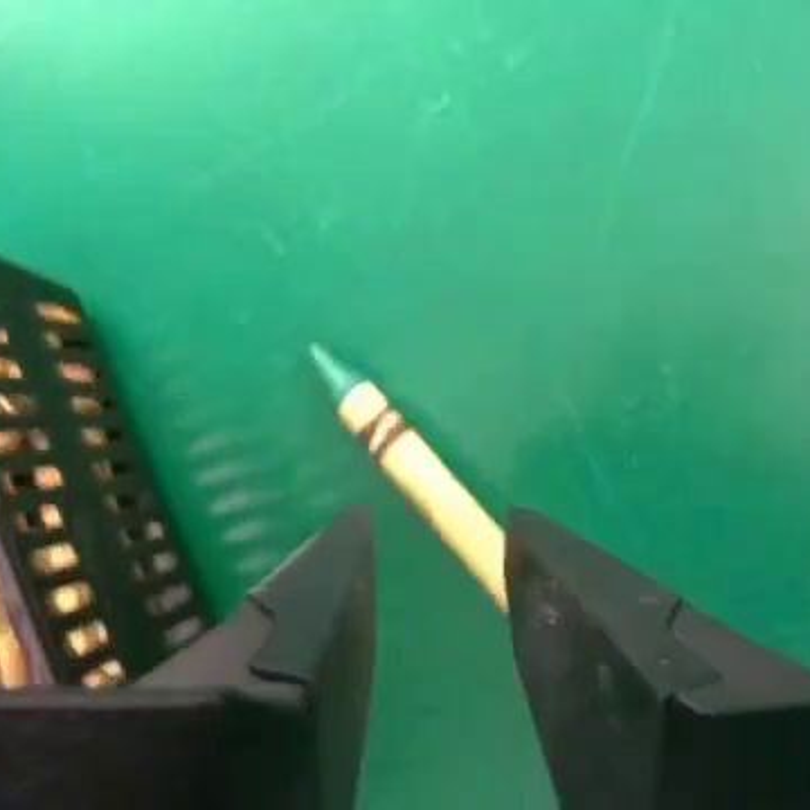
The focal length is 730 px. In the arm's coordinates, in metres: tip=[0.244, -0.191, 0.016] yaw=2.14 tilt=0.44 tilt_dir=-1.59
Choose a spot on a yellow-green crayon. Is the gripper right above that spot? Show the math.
Yellow-green crayon: at (401, 451)
Where the gripper would land: (474, 509)
Offset right in the image: about -0.014 m
Offset up in the image: about 0.010 m
Image right, in the arm's axes = (cos(yaw), sin(yaw)) = (cos(2.14), sin(2.14)) = (-0.539, 0.842)
Image up, in the arm's axes = (-sin(yaw), cos(yaw)) = (-0.842, -0.539)
Move = offset right * image right + offset up * image up = -0.014 * (-0.539, 0.842) + 0.010 * (-0.842, -0.539) = (-0.001, -0.017) m
Goal = tip + move = (0.244, -0.191) + (-0.001, -0.017) = (0.243, -0.208) m
Length of the move = sqrt((-0.001)^2 + (-0.017)^2) = 0.017 m
Lined up (within 0.02 m)? 0.017 < 0.02, so yes
